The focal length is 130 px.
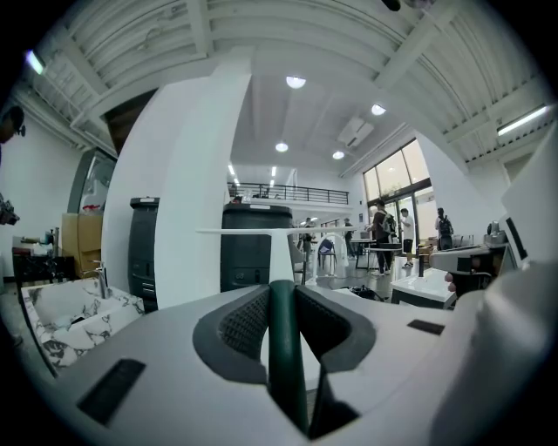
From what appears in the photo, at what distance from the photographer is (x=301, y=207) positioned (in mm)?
6277

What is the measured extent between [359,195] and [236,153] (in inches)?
250.82

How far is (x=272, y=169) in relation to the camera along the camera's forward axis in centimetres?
615.3

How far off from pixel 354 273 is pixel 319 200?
439.6 cm

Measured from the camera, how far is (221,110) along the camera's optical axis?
0.507 m

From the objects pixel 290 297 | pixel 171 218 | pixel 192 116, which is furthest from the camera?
pixel 192 116

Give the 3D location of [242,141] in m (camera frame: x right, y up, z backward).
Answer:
(-1.712, 3.587, -5.291)

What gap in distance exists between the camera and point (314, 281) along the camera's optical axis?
579mm

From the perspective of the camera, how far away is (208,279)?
0.495 m

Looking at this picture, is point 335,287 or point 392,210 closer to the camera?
point 335,287

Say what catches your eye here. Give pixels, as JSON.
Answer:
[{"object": "squeegee", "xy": [285, 348]}]

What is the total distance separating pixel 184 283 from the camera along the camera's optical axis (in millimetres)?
399

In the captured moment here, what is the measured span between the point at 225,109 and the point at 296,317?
816mm

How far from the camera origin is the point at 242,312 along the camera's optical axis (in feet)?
0.213

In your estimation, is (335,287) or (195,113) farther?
(335,287)

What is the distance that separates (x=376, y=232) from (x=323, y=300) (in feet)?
10.471

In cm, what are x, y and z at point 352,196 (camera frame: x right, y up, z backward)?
(377.3, 129.2, -636.9)

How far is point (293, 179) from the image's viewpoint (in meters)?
6.398
